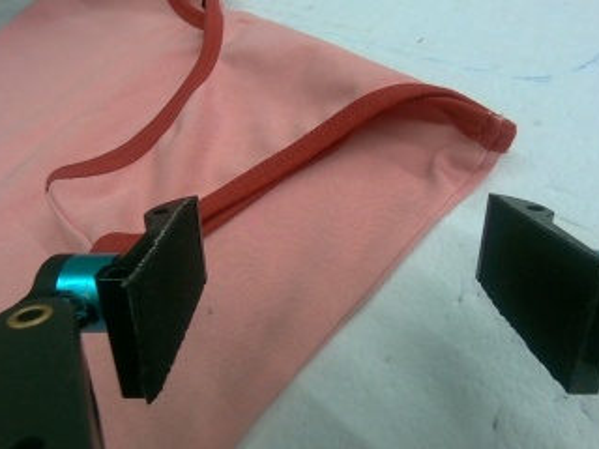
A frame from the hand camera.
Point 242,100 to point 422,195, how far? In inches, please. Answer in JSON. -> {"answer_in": 4}
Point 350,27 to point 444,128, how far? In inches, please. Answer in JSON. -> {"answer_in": 4}
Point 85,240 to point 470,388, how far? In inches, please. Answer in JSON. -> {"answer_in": 5}
